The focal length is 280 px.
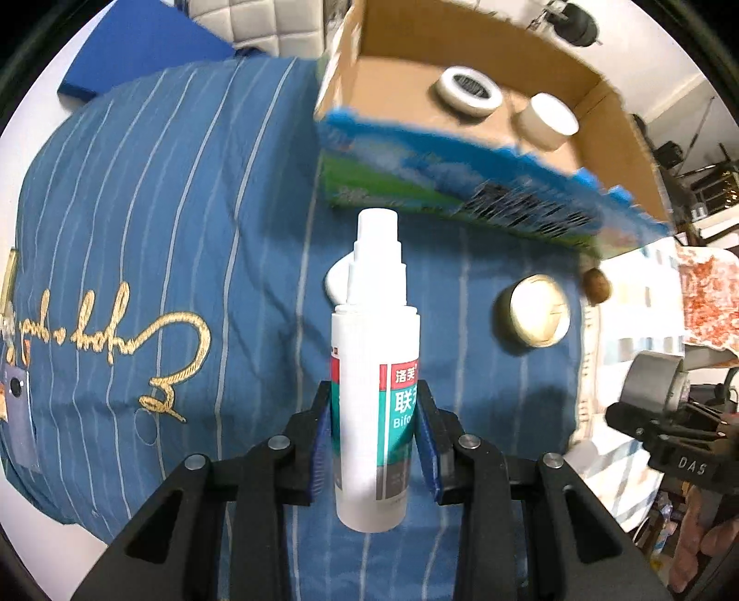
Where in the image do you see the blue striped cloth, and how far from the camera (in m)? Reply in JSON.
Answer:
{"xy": [161, 231], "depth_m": 0.217}

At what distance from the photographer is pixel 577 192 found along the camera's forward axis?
0.17 m

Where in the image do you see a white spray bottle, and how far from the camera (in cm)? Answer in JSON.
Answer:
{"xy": [375, 407], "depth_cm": 9.3}

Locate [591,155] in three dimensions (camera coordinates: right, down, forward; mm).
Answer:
(295, -213, 248)

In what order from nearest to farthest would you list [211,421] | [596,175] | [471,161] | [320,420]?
[320,420] → [471,161] → [211,421] → [596,175]

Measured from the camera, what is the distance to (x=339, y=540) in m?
0.21

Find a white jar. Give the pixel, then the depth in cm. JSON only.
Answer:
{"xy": [547, 120], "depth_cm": 23.5}

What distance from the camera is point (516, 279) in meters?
0.25

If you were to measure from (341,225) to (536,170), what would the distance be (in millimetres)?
168

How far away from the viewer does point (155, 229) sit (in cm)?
21.6

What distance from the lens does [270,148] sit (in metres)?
0.24

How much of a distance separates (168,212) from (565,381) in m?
0.45

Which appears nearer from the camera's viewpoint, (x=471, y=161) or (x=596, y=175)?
(x=471, y=161)

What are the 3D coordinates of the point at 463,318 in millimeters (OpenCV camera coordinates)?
(82, 4, 243)

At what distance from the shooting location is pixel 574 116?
259mm

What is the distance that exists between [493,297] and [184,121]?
0.40 metres

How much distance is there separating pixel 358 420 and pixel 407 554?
0.24m

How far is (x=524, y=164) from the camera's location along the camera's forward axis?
0.16 m

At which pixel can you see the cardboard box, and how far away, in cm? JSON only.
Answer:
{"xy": [531, 194], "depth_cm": 19.1}

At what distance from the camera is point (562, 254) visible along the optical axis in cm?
26.3
